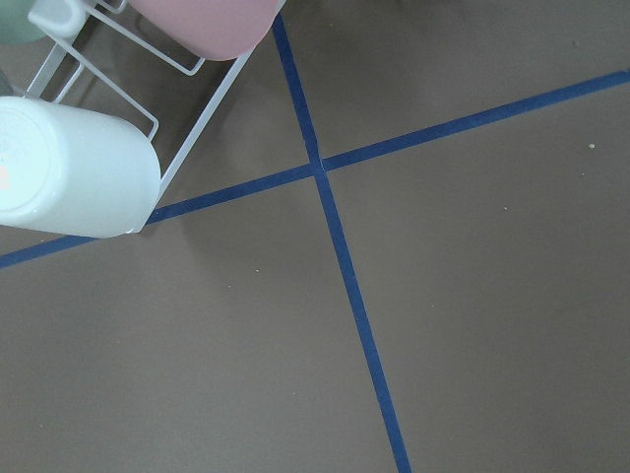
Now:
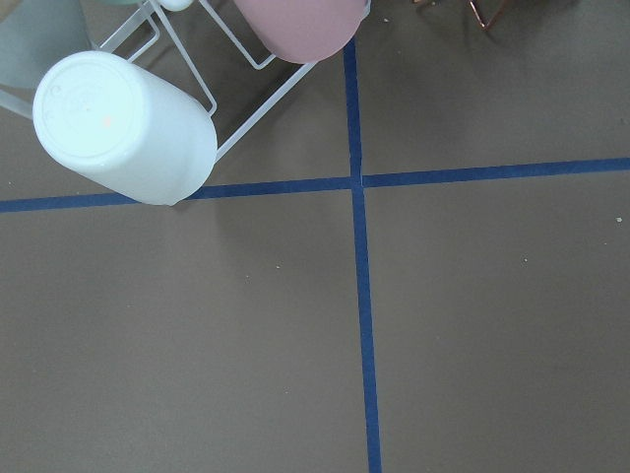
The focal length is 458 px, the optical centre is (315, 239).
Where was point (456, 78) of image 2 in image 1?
[394, 38]
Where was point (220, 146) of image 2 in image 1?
[170, 162]
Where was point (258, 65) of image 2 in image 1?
[190, 71]
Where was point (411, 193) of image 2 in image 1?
[375, 166]
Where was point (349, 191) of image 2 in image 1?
[312, 178]
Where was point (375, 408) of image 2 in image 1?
[386, 390]
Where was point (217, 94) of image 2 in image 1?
[156, 110]
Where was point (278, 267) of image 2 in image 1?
[257, 271]
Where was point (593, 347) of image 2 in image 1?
[592, 281]
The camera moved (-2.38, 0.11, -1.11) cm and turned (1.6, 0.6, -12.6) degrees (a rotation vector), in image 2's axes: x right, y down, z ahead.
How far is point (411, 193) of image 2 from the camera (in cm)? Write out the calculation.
Same point in image 1: (375, 166)
Lens distortion: small
Corrected for the turn = (375, 166) rotated by (-1.6, -0.6, 12.6) degrees = (383, 193)
Disparity in x = 383 − 411 = -28 px
Pixels from centre = 383 − 315 = 68 px
Depth = (focal length × move right − pixels from centre × move ahead) / disparity = (458 × (-2.38) − 68 × (-1.11)) / (-28) = (-1090.04 − (-75.48)) / (-28) = -1014.56 / (-28) = 36.2 cm
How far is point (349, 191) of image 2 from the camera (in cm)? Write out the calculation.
Same point in image 1: (312, 178)
Lens distortion: small
Corrected for the turn = (312, 178) rotated by (-1.6, -0.6, 12.6) degrees = (319, 191)
Disparity in x = 319 − 349 = -30 px
Pixels from centre = 319 − 315 = 4 px
Depth = (focal length × move right − pixels from centre × move ahead) / disparity = (458 × (-2.38) − 4 × (-1.11)) / (-30) = (-1090.04 − (-4.44)) / (-30) = -1085.6 / (-30) = 36.2 cm
